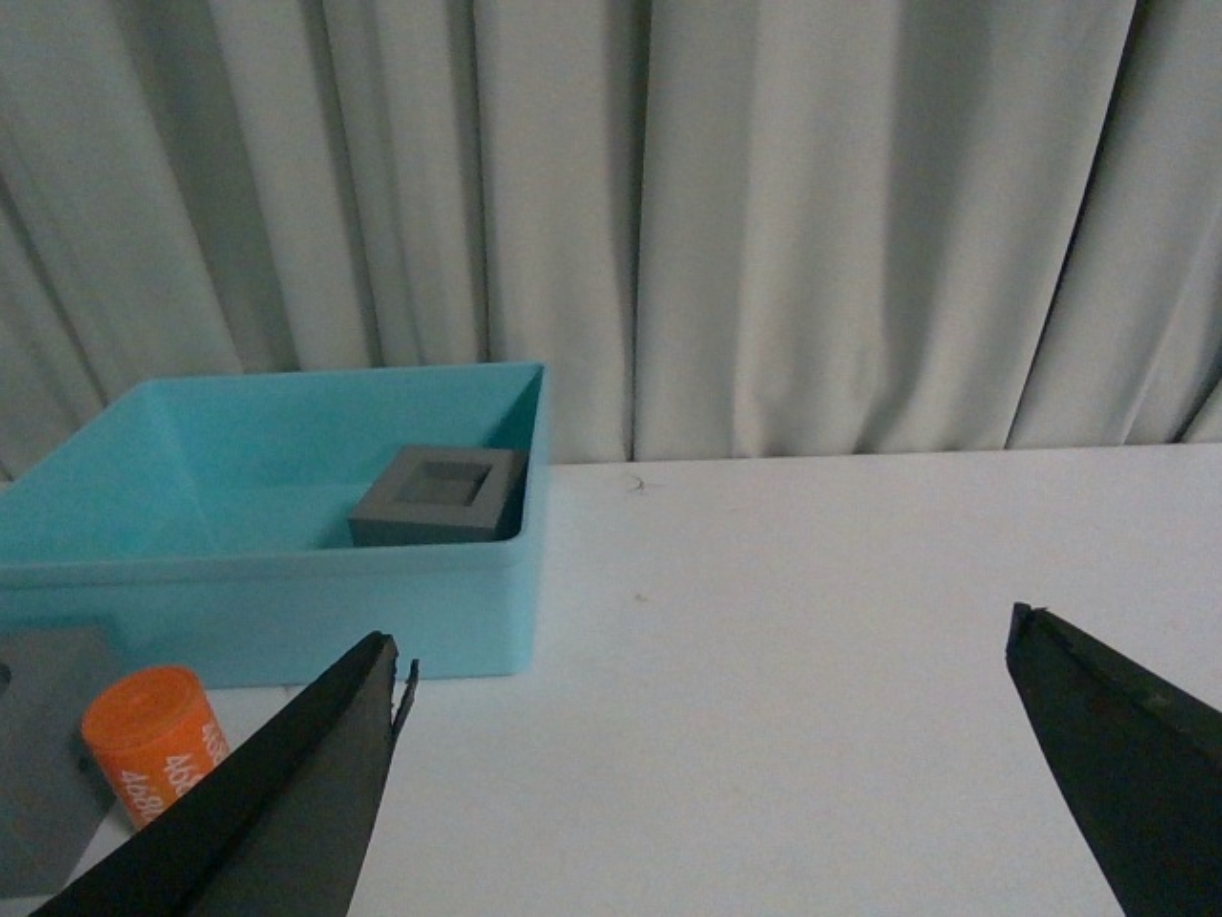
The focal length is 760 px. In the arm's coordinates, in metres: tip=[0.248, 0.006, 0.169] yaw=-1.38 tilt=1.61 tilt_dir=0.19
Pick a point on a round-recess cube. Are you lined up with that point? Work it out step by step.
Round-recess cube: pixel (39, 747)
Where the gripper would land if it went straight down: below the picture
Error right in the picture ≈ -0.268 m
Error up in the picture ≈ 0.158 m
Picture right, in the arm's axes = (cos(yaw), sin(yaw)) = (cos(-1.38), sin(-1.38)) = (0.190, -0.982)
Picture up, in the arm's axes = (-sin(yaw), cos(yaw)) = (0.982, 0.190)
Move = error right * picture right + error up * picture up = -0.268 * (0.190, -0.982) + 0.158 * (0.982, 0.190) = (0.104, 0.293) m
Target = tip + move = (0.248, 0.006) + (0.104, 0.293) = (0.352, 0.299) m
Distance to move = sqrt(0.104^2 + 0.293^2) = 0.311 m
Lined up (within 0.02 m)? 0.311 >= 0.02, so no
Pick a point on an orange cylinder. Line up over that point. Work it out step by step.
Orange cylinder: pixel (151, 742)
Where the gripper would land if it went straight down: below the picture
Error right in the picture ≈ -0.209 m
Error up in the picture ≈ 0.149 m
Picture right, in the arm's axes = (cos(yaw), sin(yaw)) = (cos(-1.38), sin(-1.38)) = (0.190, -0.982)
Picture up, in the arm's axes = (-sin(yaw), cos(yaw)) = (0.982, 0.190)
Move = error right * picture right + error up * picture up = -0.209 * (0.190, -0.982) + 0.149 * (0.982, 0.190) = (0.107, 0.234) m
Target = tip + move = (0.248, 0.006) + (0.107, 0.234) = (0.355, 0.240) m
Distance to move = sqrt(0.107^2 + 0.234^2) = 0.257 m
Already lined up (within 0.02 m)? 0.257 >= 0.02, so no
